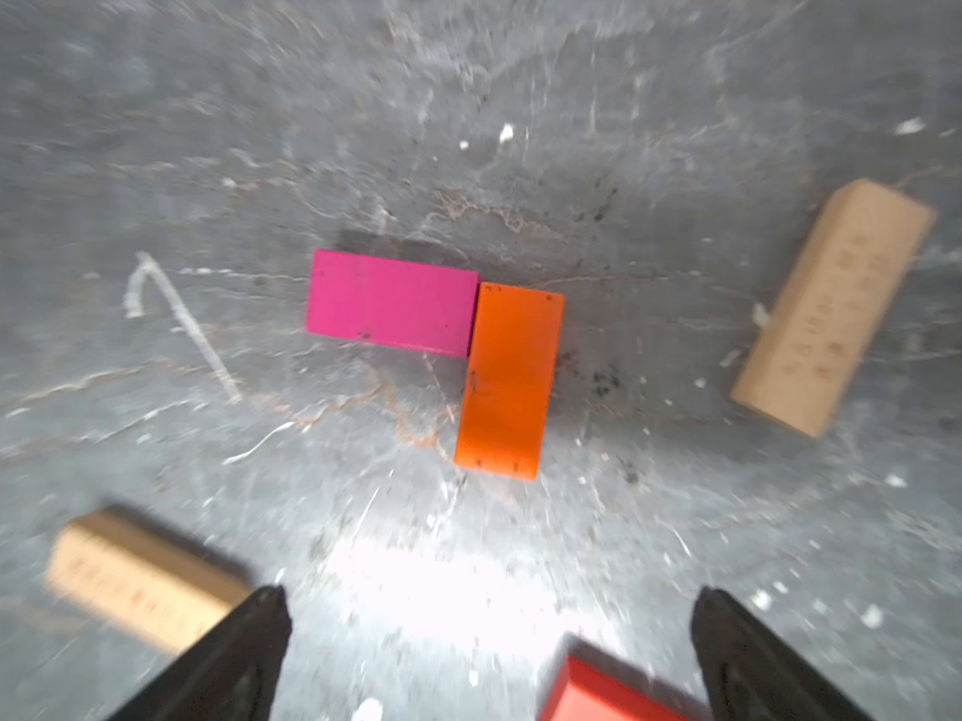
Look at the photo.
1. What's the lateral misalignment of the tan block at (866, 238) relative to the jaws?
right 0.116 metres
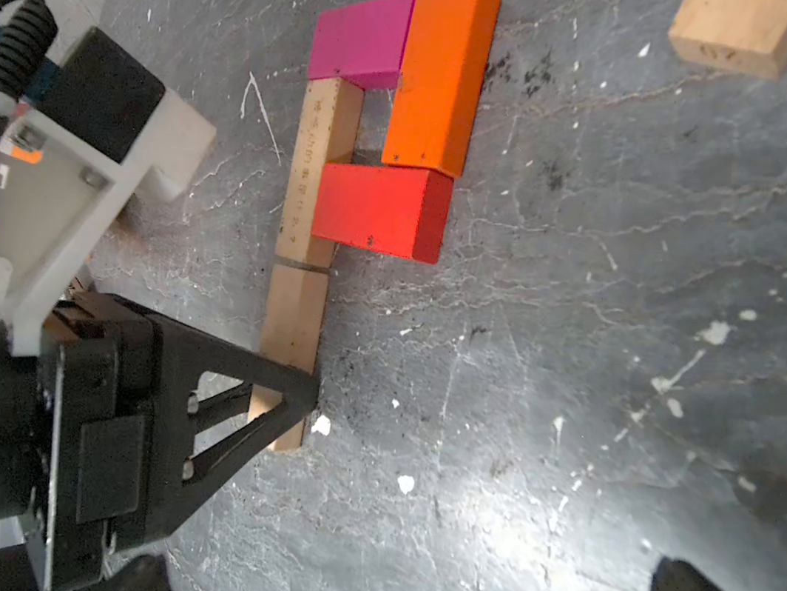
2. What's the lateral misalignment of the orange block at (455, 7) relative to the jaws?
right 0.012 metres
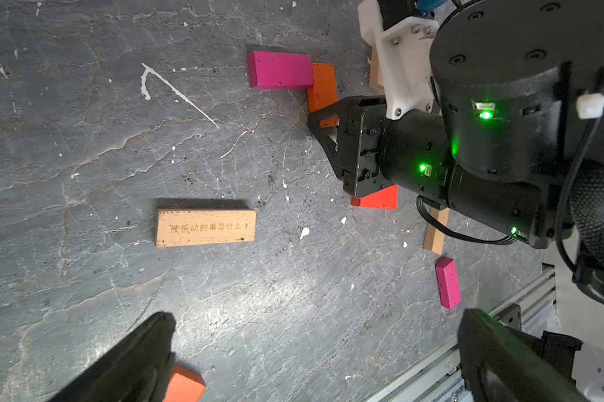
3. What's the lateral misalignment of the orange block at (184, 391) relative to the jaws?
left 0.098 metres
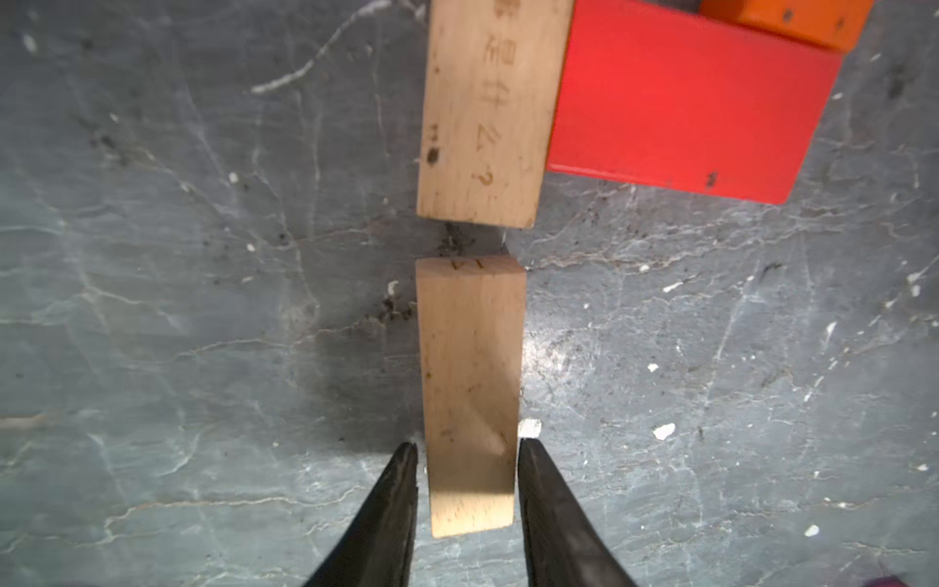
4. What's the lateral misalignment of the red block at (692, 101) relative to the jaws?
right 0.045 metres
